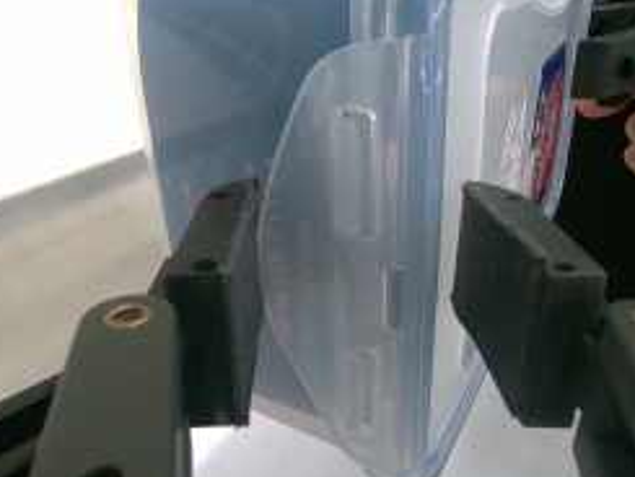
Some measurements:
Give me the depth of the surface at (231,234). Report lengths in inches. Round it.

That's 4 inches.

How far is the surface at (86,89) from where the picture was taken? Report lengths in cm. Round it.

Its depth is about 49 centimeters.

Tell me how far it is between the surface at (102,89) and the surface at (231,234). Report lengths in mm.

Just about 464 millimeters.

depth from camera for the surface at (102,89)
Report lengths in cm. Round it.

Looks like 50 centimeters.

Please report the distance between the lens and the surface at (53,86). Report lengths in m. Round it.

Around 0.47 meters.

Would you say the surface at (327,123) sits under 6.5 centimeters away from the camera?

No

